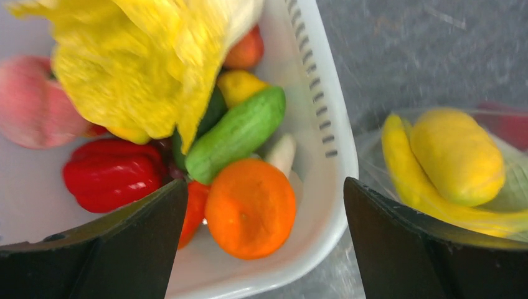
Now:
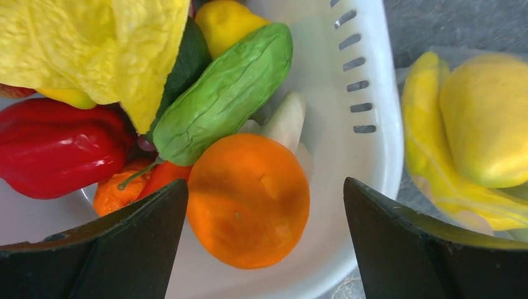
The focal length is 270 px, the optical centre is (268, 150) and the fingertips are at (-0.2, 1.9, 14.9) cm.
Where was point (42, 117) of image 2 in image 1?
[108, 150]
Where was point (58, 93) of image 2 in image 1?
[126, 132]
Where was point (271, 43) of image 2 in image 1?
[269, 99]
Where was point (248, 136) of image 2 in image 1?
[252, 160]
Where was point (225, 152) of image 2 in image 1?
[235, 169]
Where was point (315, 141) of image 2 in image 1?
[303, 168]
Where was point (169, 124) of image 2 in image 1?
[196, 152]
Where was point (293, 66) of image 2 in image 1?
[287, 116]
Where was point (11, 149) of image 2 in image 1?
[85, 172]
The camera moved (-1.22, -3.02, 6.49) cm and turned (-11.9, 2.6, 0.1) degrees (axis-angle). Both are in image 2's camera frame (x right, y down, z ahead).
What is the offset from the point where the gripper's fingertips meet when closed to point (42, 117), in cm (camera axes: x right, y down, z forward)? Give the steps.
Same point in image 1: (108, 150)
Lens distortion: small
Corrected for the turn = (108, 150) rotated by (11.9, -2.6, -0.1) degrees = (87, 93)
Parallax in x = 87 - 42 = 45 px
Pixels from centre = 87 - 268 = -181 px
Depth = (focal length * move right - pixels from centre * move ahead) / parallax = (270 * (-1.22) - (-181) * 6.49) / 45 = (-329.4 - (-1174.69)) / 45 = 845.29 / 45 = 18.8 cm
Right of the camera: about -16.0 cm
Down from the camera: about -2.3 cm
From the fingertips = (right, down, depth) - fingertips = (-16.0, -2.3, 18.8) - (-0.2, 1.9, 14.9) = (-15.8, -4.2, 3.9) cm
Would the fingertips close on that exact spot? no
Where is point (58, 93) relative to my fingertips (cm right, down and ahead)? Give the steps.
Same point in image 1: (126, 132)
Lens distortion: small
Corrected for the turn = (126, 132) rotated by (11.9, -2.6, -0.1) degrees = (104, 73)
Parallax in x = 104 - 58 = 46 px
Pixels from centre = 104 - 268 = -164 px
Depth = (focal length * move right - pixels from centre * move ahead) / parallax = (270 * (-1.22) - (-164) * 6.49) / 46 = (-329.4 - (-1064.36)) / 46 = 734.96 / 46 = 16.0 cm
Right of the camera: about -12.7 cm
Down from the camera: about -3.4 cm
From the fingertips = (right, down, depth) - fingertips = (-12.7, -3.4, 16.0) - (-0.2, 1.9, 14.9) = (-12.5, -5.3, 1.1) cm
Would the fingertips close on that exact spot? no
